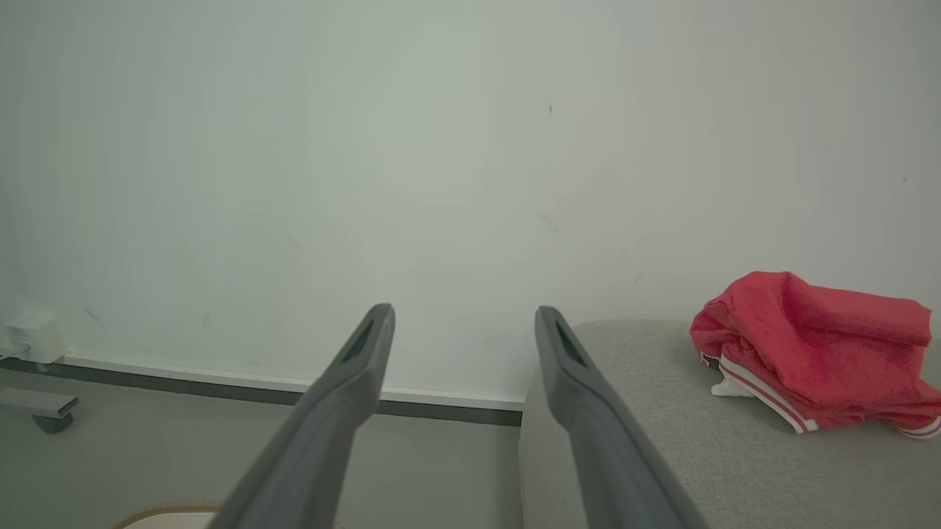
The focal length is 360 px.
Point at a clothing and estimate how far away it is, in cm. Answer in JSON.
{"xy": [818, 346], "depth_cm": 27.4}
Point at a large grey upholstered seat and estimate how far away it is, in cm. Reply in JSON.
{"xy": [766, 476], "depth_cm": 25.0}
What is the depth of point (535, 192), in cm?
55.1
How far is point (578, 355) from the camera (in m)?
0.090
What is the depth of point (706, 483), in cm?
25.5
